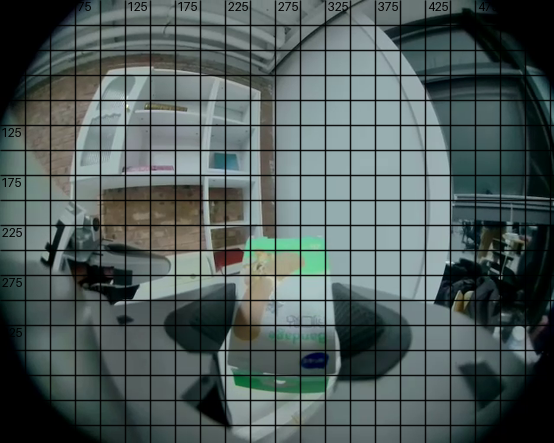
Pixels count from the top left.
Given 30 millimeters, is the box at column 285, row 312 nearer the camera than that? No
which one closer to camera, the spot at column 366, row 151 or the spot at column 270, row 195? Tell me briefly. The spot at column 366, row 151, I think.
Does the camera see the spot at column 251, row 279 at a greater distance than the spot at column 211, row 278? No
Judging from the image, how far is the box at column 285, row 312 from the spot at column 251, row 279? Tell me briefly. About 34 millimeters.
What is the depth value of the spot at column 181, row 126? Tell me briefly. About 545 millimeters.
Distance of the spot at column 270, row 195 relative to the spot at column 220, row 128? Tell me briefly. That's roughly 669 millimeters.
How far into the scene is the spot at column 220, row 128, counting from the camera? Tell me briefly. The depth is 654 millimeters.
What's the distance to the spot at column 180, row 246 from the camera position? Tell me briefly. 742 millimeters.
